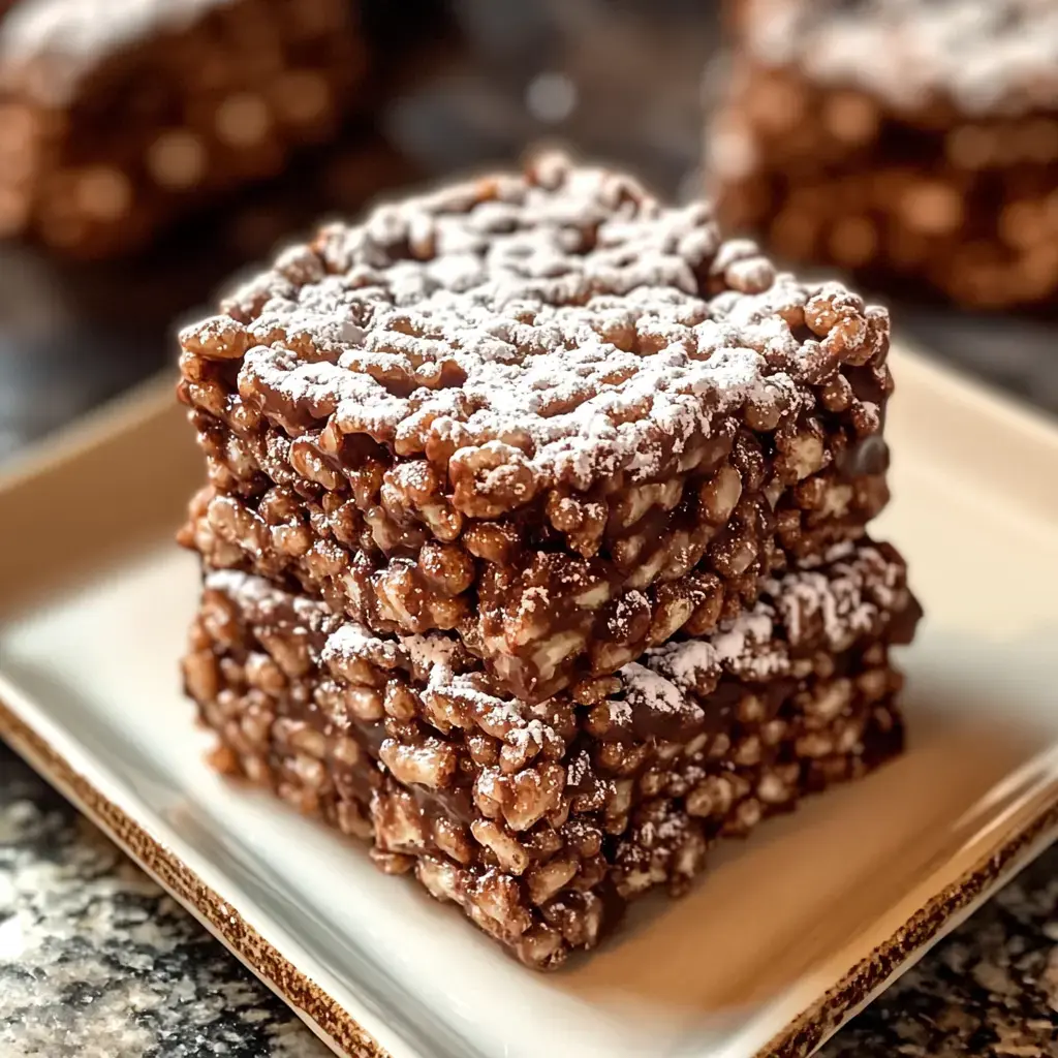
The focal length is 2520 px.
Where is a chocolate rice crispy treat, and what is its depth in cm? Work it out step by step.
Pixel: (560, 755)
Edges: (216, 755), (898, 723)
Size in the image = sqrt((898 - 216)^2 + (755 - 723)^2) = 683 px
Physical size ≈ 7.1 cm
Distance = focal length * physical size / size in the image = 2520 * 7.1 / 683 = 26.2 cm
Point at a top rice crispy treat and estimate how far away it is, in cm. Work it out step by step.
Pixel: (533, 421)
Edges: (194, 421), (882, 421)
Size in the image = 882 - 194 = 688 px
Physical size ≈ 6.9 cm
Distance = focal length * physical size / size in the image = 2520 * 6.9 / 688 = 25.3 cm
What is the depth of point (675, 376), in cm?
24.6
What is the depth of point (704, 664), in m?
0.258
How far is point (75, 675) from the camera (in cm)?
29.6
